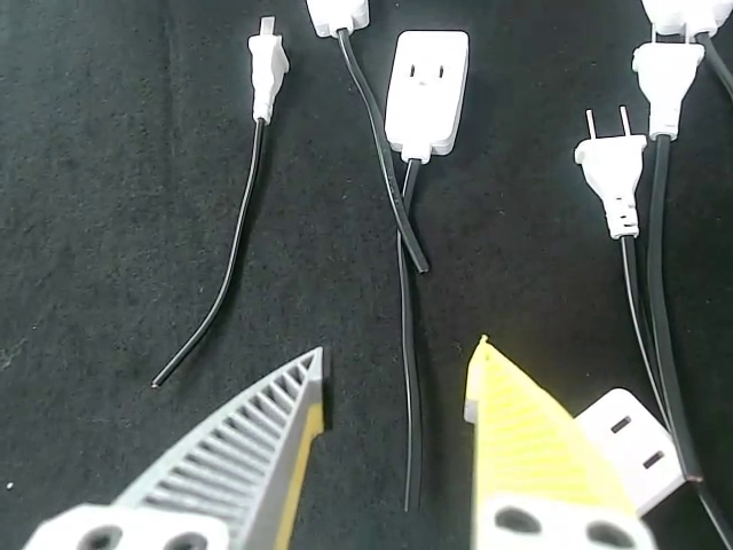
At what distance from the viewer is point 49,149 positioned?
0.268m

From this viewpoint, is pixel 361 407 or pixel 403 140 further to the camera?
pixel 403 140

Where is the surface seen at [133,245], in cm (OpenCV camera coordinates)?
(-10.0, -1.0, 23.7)

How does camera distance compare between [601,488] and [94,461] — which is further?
[94,461]

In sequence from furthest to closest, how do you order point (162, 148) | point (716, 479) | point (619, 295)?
point (162, 148) → point (619, 295) → point (716, 479)

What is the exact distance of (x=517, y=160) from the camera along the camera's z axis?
0.715ft

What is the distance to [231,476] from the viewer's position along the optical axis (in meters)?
0.088

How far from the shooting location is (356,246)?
216 mm

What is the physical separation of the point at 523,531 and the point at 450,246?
141 mm

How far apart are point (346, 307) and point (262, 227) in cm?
5.4

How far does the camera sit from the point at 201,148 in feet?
0.821

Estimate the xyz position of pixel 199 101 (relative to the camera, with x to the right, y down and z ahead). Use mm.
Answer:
(-77, -83, 261)

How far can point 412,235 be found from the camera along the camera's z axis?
0.688ft

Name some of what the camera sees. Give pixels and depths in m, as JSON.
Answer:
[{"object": "loose plug", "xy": [265, 76], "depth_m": 0.244}]

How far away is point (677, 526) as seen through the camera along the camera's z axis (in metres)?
0.163

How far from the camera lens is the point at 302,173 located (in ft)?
0.770

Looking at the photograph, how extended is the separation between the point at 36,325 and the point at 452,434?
18.4 cm

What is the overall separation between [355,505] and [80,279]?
6.11 inches
